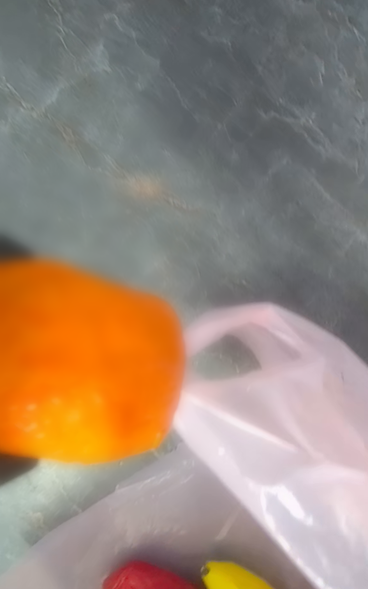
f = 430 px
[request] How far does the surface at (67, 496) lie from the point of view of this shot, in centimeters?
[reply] 25.4 centimeters.
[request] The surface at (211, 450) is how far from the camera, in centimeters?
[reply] 15.4 centimeters.
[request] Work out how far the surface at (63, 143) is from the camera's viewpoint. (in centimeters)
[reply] 24.9 centimeters.
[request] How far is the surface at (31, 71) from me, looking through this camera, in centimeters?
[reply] 25.0 centimeters.
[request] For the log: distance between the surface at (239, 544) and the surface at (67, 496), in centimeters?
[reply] 10.3 centimeters.
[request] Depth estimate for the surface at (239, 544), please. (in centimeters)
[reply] 25.2 centimeters.
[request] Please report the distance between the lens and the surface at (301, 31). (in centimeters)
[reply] 24.3 centimeters.
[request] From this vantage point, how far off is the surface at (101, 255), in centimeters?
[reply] 24.9 centimeters.
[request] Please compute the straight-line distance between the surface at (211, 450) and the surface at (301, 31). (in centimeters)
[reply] 22.3 centimeters.
